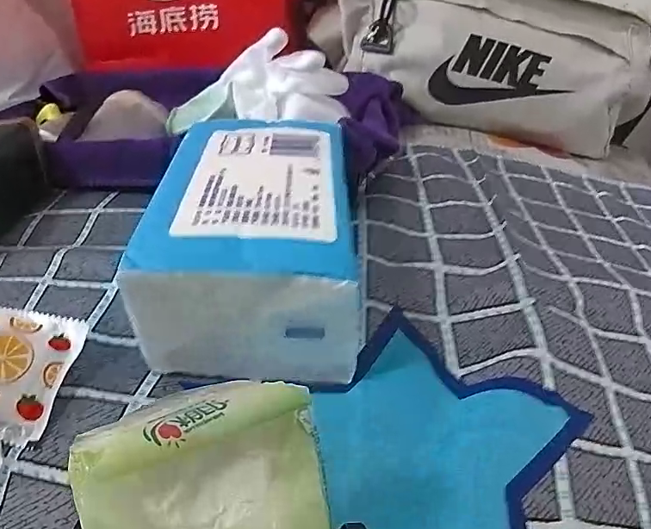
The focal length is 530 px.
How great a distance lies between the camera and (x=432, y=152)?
1.411 feet

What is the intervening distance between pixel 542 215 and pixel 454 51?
191 millimetres

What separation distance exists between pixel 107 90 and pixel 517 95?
0.409 metres

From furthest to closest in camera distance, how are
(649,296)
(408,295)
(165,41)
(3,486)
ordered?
(165,41) > (649,296) > (408,295) > (3,486)

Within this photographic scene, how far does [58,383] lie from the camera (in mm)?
191

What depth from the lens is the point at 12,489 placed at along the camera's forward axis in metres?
0.159

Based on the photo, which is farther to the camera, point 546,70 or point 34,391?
point 546,70

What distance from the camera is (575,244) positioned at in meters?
0.339

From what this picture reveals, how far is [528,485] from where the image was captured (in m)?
0.174

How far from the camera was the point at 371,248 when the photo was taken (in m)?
0.301

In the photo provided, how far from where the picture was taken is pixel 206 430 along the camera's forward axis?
0.093 m

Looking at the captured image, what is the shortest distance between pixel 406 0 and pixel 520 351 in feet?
1.228

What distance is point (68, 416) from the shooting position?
187mm

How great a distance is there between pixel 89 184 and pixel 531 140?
1.334ft

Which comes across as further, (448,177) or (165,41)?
(165,41)

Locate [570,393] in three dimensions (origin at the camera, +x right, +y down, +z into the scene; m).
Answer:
(0.109, 0.049, 0.211)

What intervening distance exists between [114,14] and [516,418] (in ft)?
1.724

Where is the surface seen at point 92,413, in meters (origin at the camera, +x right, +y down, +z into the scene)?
(-0.092, 0.057, 0.190)

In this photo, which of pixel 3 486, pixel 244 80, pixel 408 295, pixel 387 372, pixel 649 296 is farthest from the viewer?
pixel 244 80

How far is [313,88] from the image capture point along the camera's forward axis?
0.378 meters

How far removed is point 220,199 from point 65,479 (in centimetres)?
13.0

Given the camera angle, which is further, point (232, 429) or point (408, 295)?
point (408, 295)

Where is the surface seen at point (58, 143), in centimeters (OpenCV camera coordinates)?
(-18.4, -9.6, 34.3)
